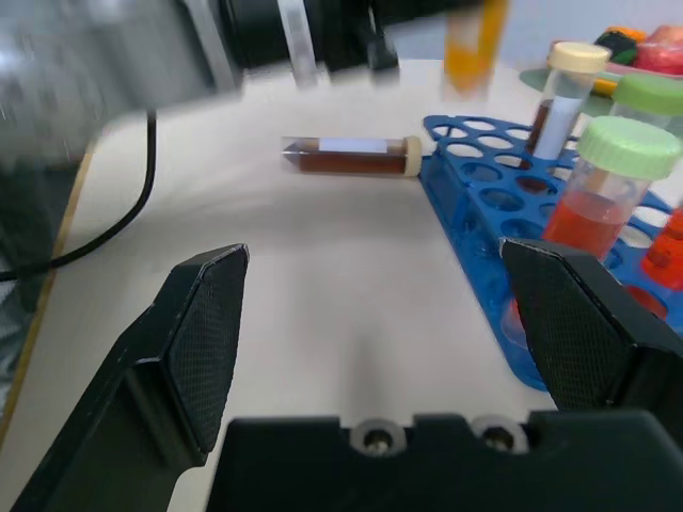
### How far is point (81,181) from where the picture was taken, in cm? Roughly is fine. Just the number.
31

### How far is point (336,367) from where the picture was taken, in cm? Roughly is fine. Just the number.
20

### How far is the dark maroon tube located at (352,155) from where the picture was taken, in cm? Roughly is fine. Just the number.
33

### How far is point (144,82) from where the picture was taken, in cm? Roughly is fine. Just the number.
18

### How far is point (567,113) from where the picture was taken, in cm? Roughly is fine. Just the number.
29

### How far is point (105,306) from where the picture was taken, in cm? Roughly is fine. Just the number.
22

